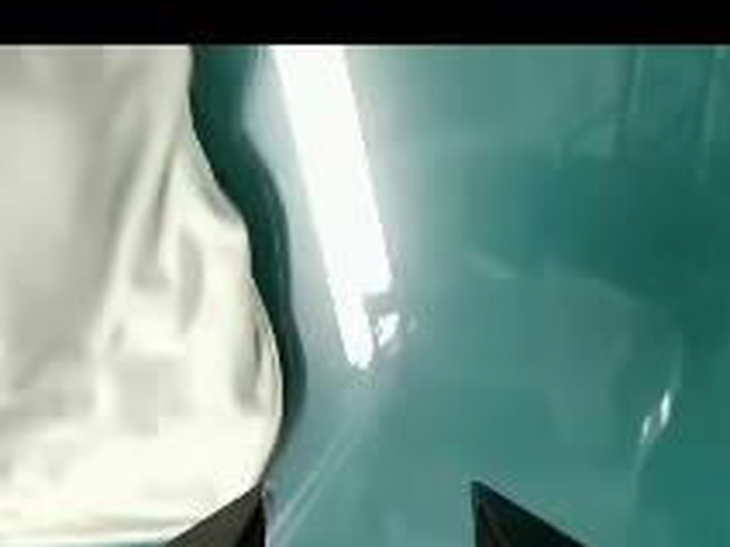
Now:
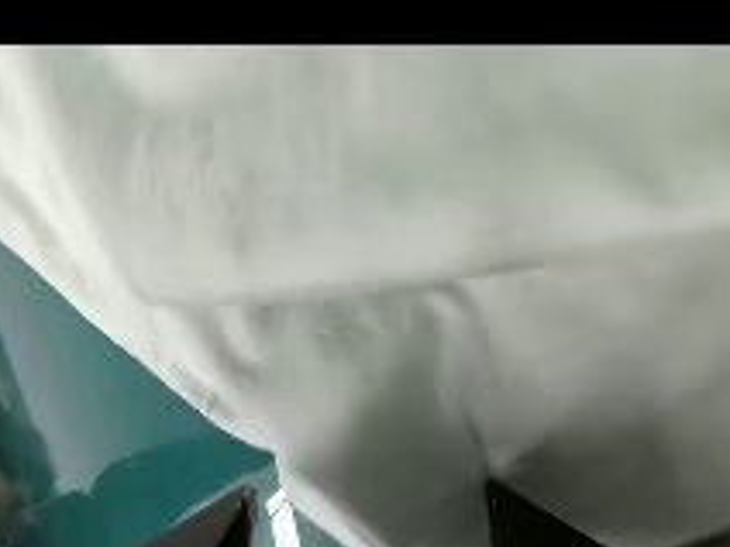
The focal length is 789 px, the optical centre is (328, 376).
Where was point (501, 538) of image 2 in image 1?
on the gripper
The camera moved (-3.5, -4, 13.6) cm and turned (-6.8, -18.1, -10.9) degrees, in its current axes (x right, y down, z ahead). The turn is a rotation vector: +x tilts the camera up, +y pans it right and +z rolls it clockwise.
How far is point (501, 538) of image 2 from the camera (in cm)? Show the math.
In image 1: it moves with the camera, so can't triangulate
Depth by eye ≈ 14.9 cm
